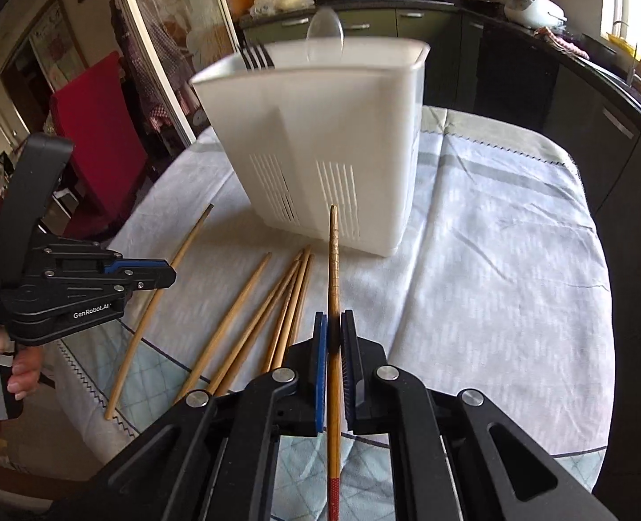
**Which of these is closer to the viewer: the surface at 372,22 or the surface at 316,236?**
surface at 316,236

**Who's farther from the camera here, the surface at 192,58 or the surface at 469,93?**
surface at 469,93

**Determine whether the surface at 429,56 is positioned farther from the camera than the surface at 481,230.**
yes

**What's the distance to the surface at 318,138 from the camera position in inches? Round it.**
6

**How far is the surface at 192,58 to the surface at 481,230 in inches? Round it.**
45

